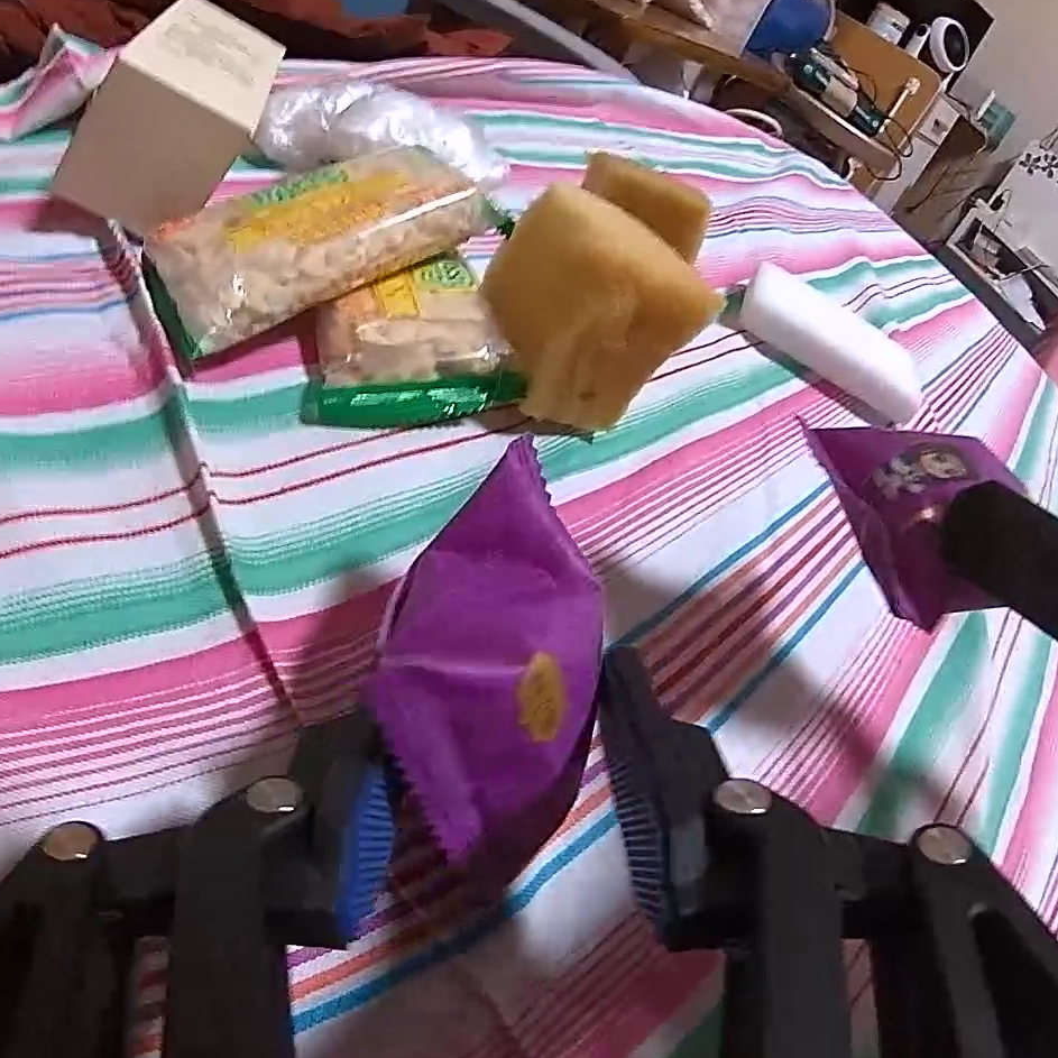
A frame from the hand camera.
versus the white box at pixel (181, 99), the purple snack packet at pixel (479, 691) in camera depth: closer
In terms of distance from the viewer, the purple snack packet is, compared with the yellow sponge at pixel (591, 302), closer.
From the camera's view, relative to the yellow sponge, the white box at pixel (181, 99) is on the left.
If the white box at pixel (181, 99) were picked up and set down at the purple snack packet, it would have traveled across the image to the right.
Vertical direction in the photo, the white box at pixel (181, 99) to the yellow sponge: down.
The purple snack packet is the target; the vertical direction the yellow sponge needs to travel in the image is down.
